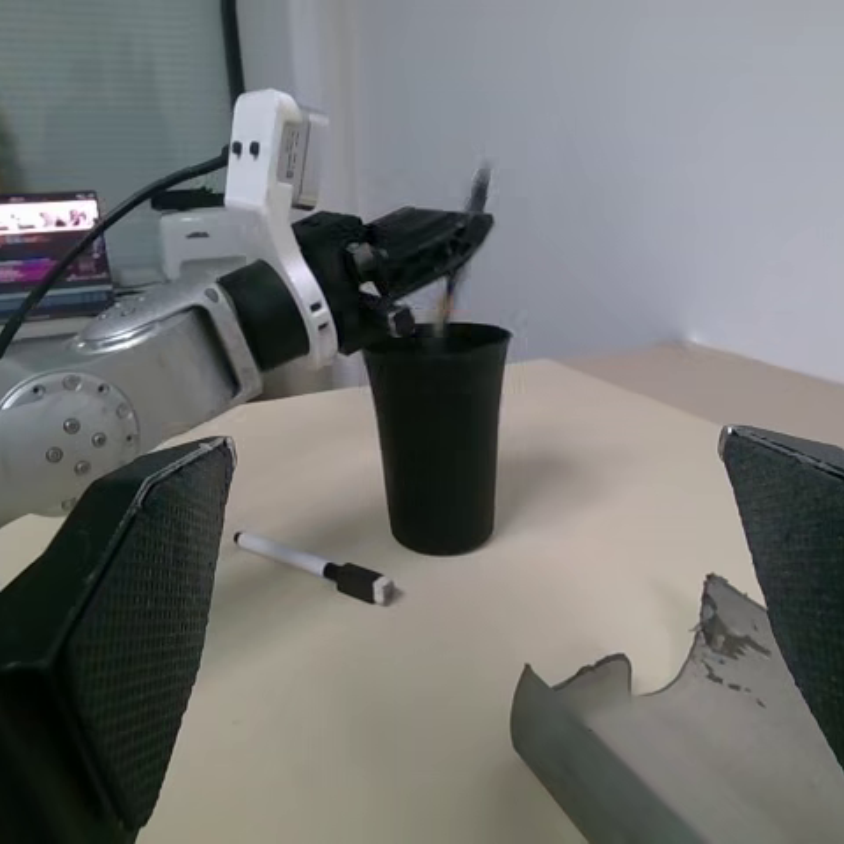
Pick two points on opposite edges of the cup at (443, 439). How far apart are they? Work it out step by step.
Physical size ≈ 6.2 cm
Edge pixels: (380, 439), (496, 439)
Apparent size = 496 − 380 = 116 px
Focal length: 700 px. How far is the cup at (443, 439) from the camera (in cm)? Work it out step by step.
Distance = focal length × physical size / apparent size = 700 × 6.2 / 116 = 37.4 cm
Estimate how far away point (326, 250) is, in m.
0.298
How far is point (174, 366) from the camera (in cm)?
27.5
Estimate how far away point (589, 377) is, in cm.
69.5
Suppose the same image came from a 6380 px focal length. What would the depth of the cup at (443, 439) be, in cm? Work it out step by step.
Distance = focal length × physical size / apparent size = 6380 × 6.2 / 116 = 341.0 cm
